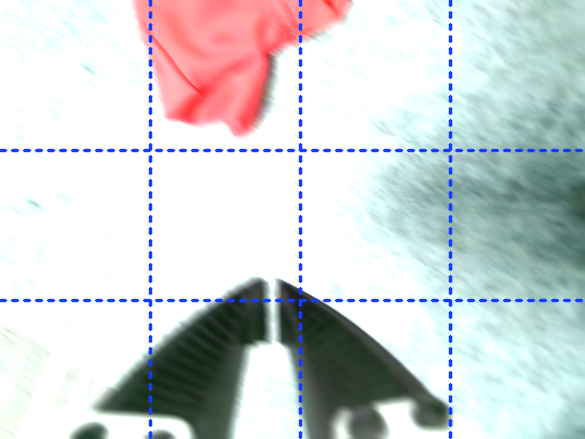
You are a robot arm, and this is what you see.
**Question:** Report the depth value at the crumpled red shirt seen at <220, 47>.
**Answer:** 18.4 centimetres

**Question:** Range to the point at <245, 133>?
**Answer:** 20.1 centimetres

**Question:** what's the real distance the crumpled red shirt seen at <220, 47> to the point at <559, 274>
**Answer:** 18.5 centimetres

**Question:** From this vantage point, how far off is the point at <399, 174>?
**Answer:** 19.6 centimetres

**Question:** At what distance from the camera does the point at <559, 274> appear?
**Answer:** 19.0 centimetres

